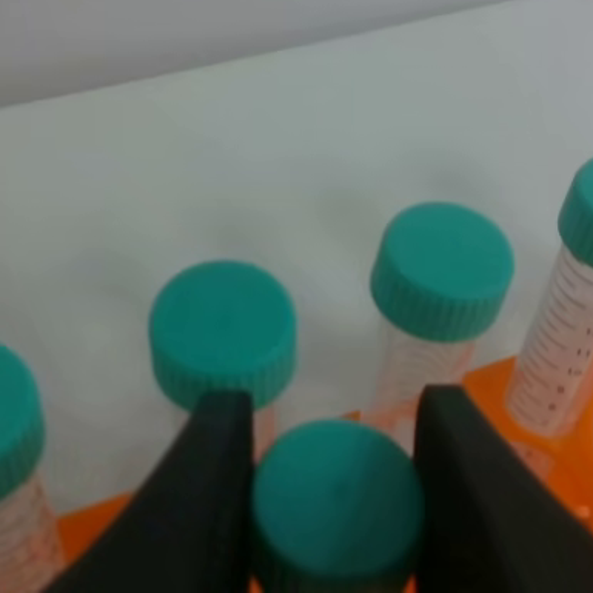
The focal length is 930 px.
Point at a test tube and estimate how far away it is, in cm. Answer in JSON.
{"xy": [336, 501], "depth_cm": 10.4}
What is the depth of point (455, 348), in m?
0.148
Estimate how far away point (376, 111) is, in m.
0.346
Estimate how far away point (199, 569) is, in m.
0.081
